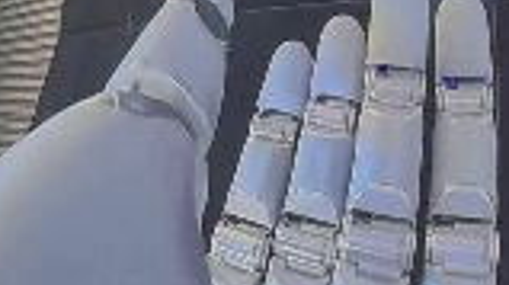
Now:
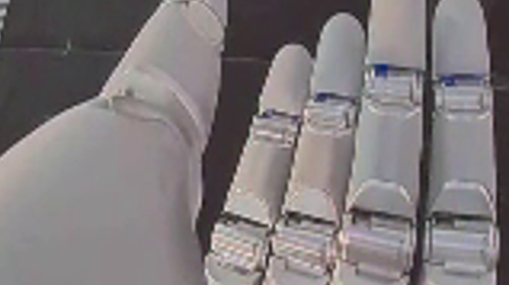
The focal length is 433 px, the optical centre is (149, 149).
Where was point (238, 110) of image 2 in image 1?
hidden
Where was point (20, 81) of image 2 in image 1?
[88, 67]
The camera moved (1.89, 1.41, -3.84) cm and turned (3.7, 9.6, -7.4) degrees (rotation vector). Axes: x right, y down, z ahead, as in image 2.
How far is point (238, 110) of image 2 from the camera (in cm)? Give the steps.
Same point in image 1: hidden, so can't triangulate
Depth ≈ 78.6 cm
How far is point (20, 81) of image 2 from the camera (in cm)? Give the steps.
Same point in image 1: (88, 67)
Lens distortion: too large to triangulate
Depth ≈ 111.4 cm
